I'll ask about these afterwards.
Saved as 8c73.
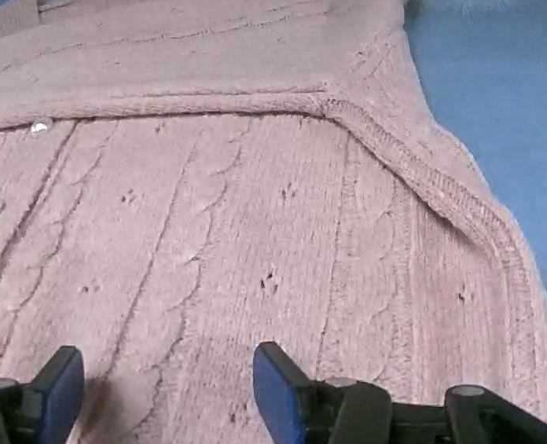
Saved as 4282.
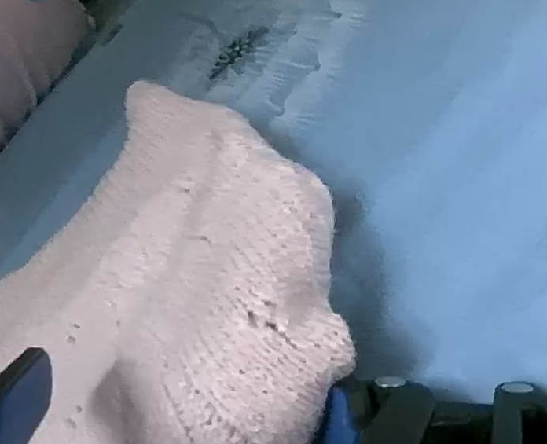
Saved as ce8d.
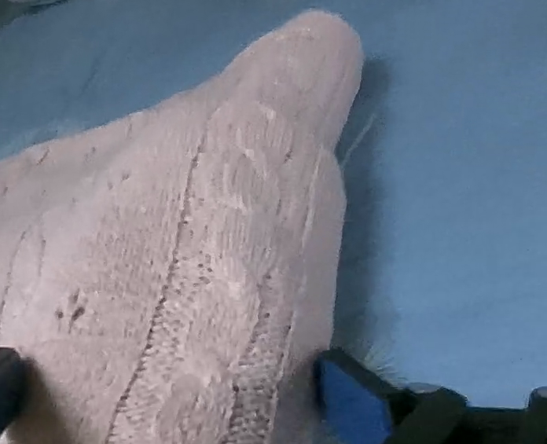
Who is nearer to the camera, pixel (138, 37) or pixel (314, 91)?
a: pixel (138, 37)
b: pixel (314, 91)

b

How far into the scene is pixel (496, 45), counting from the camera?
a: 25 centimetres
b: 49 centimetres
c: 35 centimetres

a

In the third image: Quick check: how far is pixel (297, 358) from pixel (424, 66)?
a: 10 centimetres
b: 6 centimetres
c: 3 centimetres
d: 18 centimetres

d

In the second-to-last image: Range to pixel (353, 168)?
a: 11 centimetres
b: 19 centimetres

b

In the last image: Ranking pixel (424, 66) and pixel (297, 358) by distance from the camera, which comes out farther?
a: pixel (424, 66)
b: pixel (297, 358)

a

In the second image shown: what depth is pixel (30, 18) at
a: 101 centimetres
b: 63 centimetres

b

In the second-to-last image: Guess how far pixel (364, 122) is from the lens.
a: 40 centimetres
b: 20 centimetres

b

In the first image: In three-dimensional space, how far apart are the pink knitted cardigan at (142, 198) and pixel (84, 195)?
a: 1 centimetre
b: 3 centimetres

b

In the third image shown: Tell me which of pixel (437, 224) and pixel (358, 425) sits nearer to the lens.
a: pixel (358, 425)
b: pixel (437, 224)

a

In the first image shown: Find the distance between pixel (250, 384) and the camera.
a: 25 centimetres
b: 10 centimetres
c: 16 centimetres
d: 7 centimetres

c

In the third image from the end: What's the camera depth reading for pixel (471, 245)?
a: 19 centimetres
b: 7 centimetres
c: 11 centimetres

a

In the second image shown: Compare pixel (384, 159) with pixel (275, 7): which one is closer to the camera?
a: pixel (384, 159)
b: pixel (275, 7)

a

